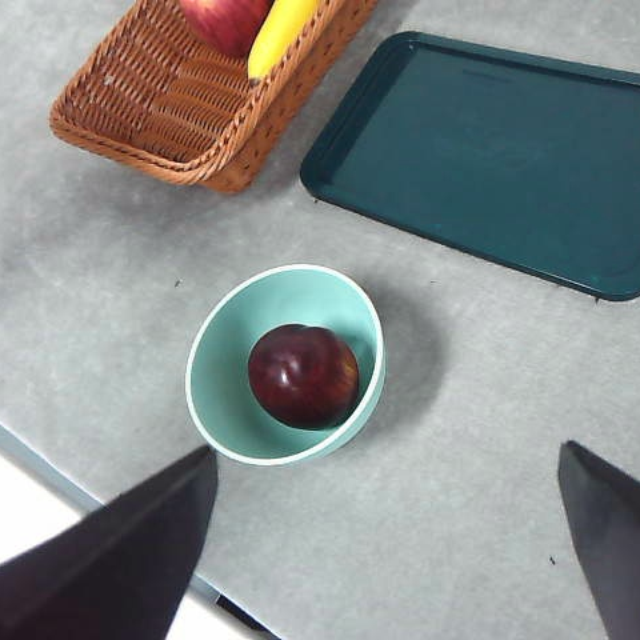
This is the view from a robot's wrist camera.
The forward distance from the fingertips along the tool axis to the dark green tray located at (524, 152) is 32.3 centimeters.
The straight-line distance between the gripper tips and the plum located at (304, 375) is 20.8 centimeters.
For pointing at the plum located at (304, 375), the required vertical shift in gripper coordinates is down.
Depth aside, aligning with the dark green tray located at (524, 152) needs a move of 9.4 centimeters to the right and 2.9 centimeters up.
